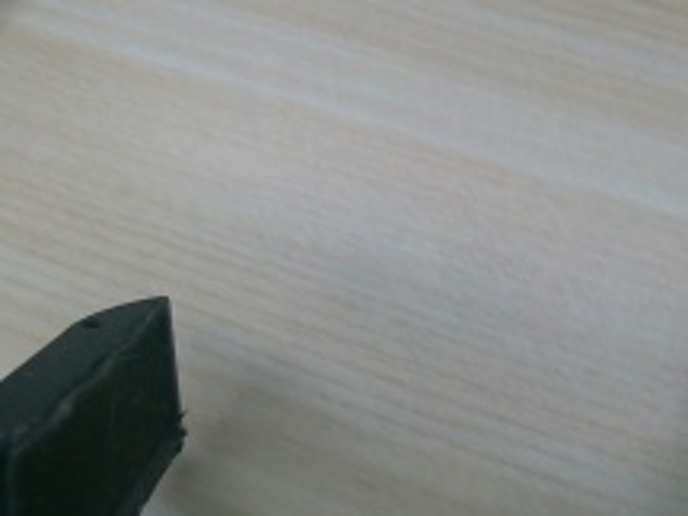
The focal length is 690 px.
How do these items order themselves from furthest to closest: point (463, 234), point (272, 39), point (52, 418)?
1. point (272, 39)
2. point (463, 234)
3. point (52, 418)

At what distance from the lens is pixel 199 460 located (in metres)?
0.105

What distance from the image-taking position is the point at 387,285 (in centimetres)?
11.4

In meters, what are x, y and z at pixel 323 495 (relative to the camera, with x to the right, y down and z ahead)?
(-0.003, 0.034, 0.100)

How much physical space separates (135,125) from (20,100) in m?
0.025

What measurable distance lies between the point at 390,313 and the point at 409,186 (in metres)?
0.025

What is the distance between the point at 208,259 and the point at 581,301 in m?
0.063

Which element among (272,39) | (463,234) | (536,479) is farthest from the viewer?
(272,39)

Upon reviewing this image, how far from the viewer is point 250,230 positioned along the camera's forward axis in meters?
0.123

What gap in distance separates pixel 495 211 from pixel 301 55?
2.05 inches

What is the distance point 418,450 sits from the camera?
0.101 metres

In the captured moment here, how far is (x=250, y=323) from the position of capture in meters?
0.114

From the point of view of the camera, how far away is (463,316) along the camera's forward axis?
4.33 inches

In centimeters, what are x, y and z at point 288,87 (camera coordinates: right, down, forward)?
(-1.0, -3.3, 13.7)

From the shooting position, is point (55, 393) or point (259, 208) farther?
point (259, 208)

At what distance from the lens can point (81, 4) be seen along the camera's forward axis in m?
0.155

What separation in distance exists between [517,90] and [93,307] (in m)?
0.085

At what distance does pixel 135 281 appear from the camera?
12.0cm

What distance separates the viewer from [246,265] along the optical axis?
0.119m

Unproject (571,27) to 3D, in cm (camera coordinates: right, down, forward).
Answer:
(4.6, -4.6, 13.6)

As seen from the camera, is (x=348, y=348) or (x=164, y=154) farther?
(x=164, y=154)

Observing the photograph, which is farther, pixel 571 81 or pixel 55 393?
pixel 571 81

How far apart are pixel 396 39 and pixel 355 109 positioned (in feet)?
0.064
